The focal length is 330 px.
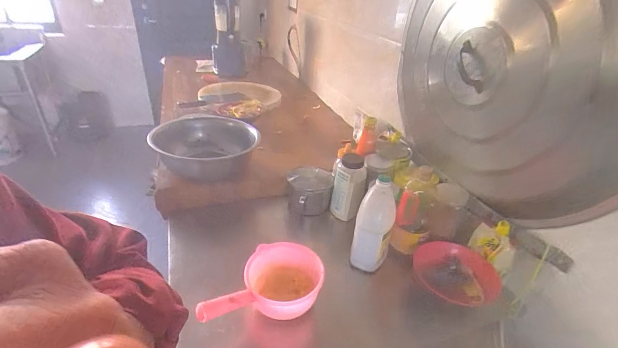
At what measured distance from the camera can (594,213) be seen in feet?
2.04

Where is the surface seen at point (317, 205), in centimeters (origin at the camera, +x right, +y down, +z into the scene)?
(2.6, 9.8, 100.9)

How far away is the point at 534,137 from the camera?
681 mm

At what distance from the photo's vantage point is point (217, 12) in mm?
2021

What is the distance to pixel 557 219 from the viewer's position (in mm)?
690

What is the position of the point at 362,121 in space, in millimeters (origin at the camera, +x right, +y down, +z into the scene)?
(208, -203, 1275)

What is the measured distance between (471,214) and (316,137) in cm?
73.0

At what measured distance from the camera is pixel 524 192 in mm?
739

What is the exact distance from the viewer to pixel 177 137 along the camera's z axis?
114.1cm

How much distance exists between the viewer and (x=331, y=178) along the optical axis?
1045 mm

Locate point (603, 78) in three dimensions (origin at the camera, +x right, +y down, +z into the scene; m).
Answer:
(0.526, -0.170, 0.584)

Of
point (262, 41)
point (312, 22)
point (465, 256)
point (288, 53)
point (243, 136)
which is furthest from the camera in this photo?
point (262, 41)

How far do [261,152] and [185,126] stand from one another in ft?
0.95

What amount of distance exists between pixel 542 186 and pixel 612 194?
121 mm

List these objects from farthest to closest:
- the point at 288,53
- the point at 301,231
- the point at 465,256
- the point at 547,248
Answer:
the point at 288,53 → the point at 301,231 → the point at 465,256 → the point at 547,248

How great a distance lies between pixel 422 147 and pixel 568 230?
44.4 centimetres

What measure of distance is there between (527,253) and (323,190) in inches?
20.96

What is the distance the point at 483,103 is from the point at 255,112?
0.90m

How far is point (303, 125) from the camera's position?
148.4 cm

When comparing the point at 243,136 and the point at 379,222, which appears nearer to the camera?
the point at 379,222

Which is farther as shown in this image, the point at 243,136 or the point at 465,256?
the point at 243,136

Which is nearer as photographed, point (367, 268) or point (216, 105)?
point (367, 268)

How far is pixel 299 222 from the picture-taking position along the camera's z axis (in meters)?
1.05
